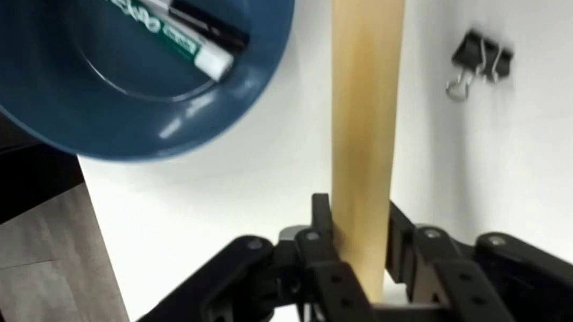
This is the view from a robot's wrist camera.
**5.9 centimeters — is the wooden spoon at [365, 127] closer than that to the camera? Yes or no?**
no

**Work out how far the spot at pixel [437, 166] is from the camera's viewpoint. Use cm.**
25.0

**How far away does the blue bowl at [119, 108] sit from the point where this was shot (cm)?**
23.3

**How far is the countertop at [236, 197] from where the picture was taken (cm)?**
27.0

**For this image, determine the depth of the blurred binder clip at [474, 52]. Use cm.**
22.7

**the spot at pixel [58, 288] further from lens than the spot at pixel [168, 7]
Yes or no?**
yes

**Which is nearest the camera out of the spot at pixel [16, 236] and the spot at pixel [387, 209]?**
spot at pixel [387, 209]

